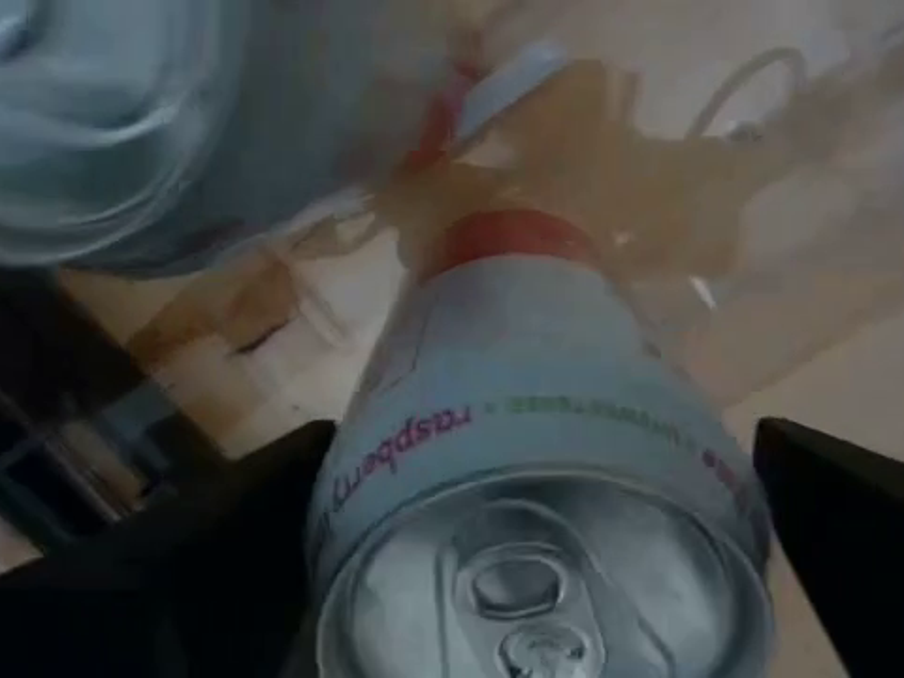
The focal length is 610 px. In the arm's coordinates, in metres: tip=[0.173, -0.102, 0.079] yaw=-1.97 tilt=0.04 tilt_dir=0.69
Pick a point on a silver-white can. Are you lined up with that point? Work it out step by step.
Silver-white can: at (535, 452)
Where the gripper would land: (541, 450)
Offset right in the image: about -0.003 m
Offset up in the image: about 0.020 m
Image right, in the arm's axes = (cos(yaw), sin(yaw)) = (cos(-1.97), sin(-1.97)) = (-0.389, -0.921)
Image up, in the arm's axes = (-sin(yaw), cos(yaw)) = (0.921, -0.389)
Move = offset right * image right + offset up * image up = -0.003 * (-0.389, -0.921) + 0.020 * (0.921, -0.389) = (0.020, -0.005) m
New position = tip + move = (0.173, -0.102) + (0.020, -0.005) = (0.193, -0.107) m
Length of the move = sqrt(0.020^2 + (-0.005)^2) = 0.021 m
Lined up (within 0.02 m)? 0.021 >= 0.02, so no
